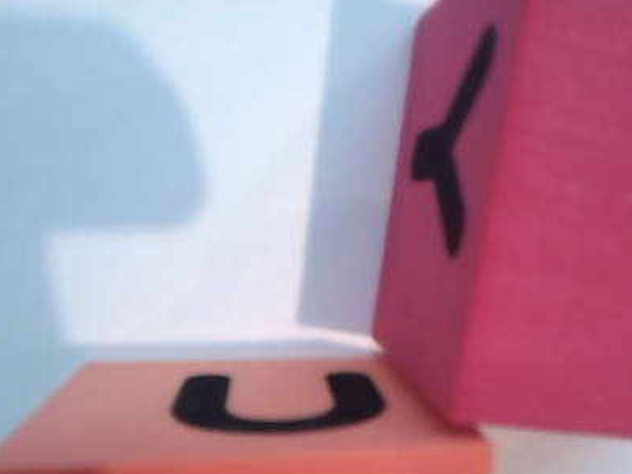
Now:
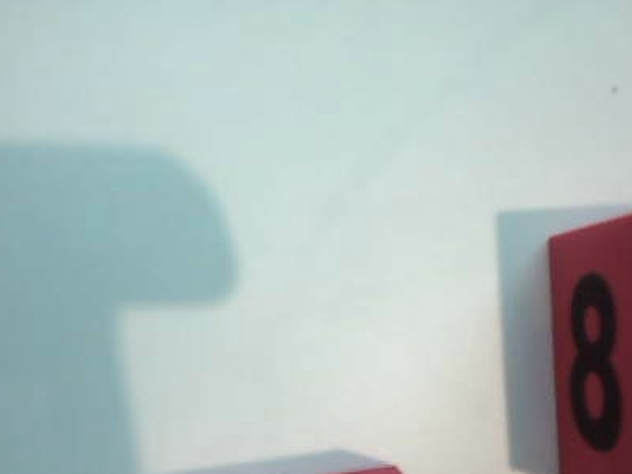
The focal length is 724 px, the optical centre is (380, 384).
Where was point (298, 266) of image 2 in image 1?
out of view
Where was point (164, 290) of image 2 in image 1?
out of view
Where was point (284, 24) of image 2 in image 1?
out of view
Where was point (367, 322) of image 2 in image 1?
out of view
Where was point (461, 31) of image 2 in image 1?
out of view
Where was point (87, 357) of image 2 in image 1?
out of view
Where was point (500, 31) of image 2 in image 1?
out of view
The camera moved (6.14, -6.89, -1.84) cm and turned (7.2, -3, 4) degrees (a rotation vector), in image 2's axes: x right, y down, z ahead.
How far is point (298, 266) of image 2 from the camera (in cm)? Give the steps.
Same point in image 1: out of view, so can't triangulate
Estimated depth ≈ 14.0 cm
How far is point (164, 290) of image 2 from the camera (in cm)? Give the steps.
Same point in image 1: out of view, so can't triangulate
Estimated depth ≈ 13.8 cm
